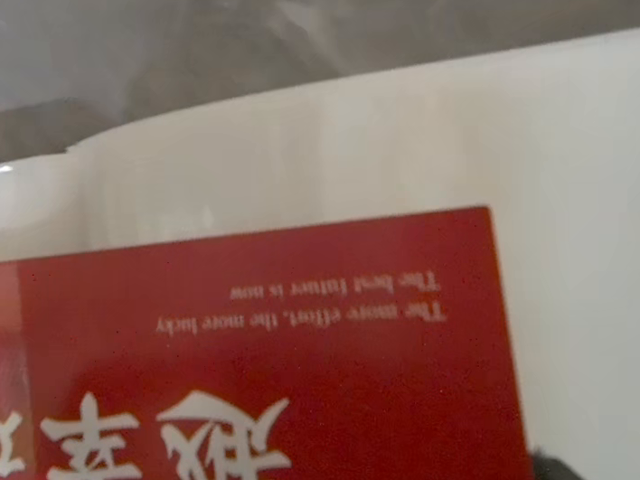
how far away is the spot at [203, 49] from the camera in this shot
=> The camera sees the spot at [203, 49] at a depth of 13.3 centimeters.
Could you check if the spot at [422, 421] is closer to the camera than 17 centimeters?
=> Yep
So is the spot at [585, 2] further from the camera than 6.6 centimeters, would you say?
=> Yep
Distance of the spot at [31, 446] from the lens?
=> The spot at [31, 446] has a depth from the camera of 11.5 centimeters.
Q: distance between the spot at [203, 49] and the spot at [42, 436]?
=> The Euclidean distance from the spot at [203, 49] to the spot at [42, 436] measures 8.2 centimeters.
